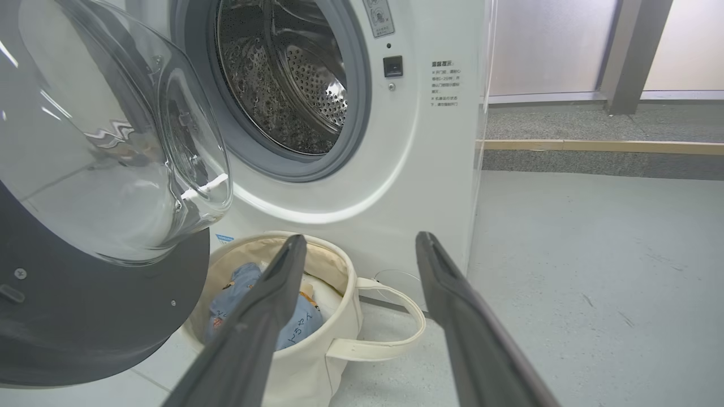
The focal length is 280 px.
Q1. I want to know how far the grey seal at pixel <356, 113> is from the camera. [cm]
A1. The camera is 36.5 cm from the grey seal at pixel <356, 113>.

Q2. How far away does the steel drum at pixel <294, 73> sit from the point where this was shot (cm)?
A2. Around 73.4 cm.

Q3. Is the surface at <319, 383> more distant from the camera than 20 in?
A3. No.

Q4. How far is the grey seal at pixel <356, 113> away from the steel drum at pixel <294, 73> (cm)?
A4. I get 46.2 cm.

